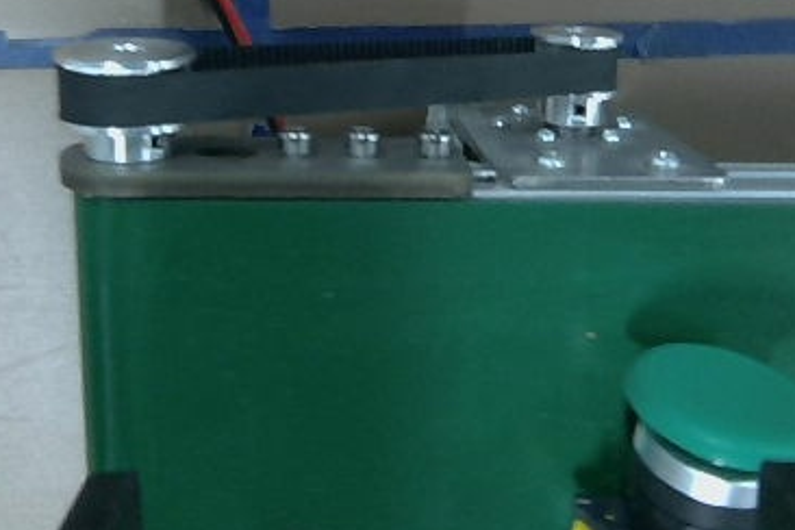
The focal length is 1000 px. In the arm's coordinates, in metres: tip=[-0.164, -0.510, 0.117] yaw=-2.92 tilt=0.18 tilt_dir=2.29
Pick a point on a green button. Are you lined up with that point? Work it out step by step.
Green button: at (711, 400)
Spot straight below the gripper: (396, 326)
Gap right in the image ≈ 0.063 m
Gap up in the image ≈ -0.010 m
Image right, in the arm's axes = (cos(yaw), sin(yaw)) = (cos(-2.92), sin(-2.92)) = (-0.976, -0.220)
Image up, in the arm's axes = (-sin(yaw), cos(yaw)) = (0.220, -0.976)
Move = gap right · image right + gap up · image up = 0.063 · (-0.976, -0.220) + (-0.010) · (0.220, -0.976) = (-0.064, -0.004) m
Goal = tip + move = (-0.164, -0.510) + (-0.064, -0.004) = (-0.228, -0.514) m
Length of the move = √((-0.064)² + (-0.004)²) = 0.064 m
Lined up (within 0.02 m)? 0.064 ≥ 0.02, so no
